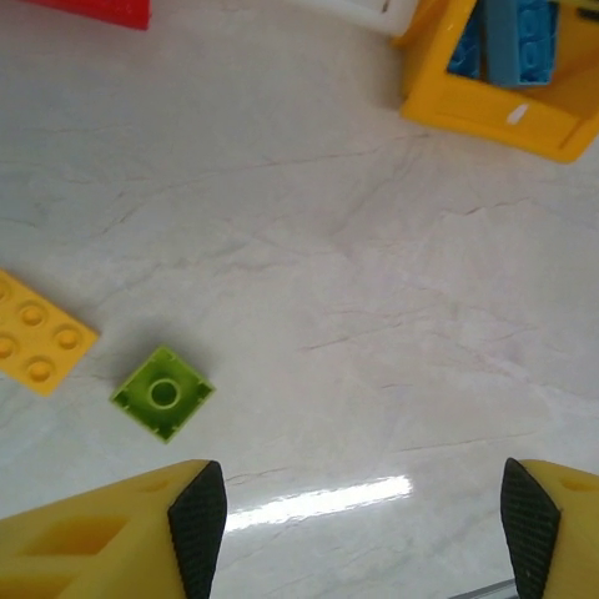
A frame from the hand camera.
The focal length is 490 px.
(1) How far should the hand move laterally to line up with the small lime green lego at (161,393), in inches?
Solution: 3.5 in to the left
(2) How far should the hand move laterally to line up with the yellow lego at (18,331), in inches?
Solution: 5.4 in to the left
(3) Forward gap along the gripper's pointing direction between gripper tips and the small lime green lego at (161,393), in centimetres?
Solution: around 10.8 cm
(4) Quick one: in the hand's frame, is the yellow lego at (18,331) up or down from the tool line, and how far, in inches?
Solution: 0.9 in down
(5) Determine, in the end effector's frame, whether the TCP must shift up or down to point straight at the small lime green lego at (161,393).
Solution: down
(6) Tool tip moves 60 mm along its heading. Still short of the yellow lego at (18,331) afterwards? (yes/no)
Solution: yes
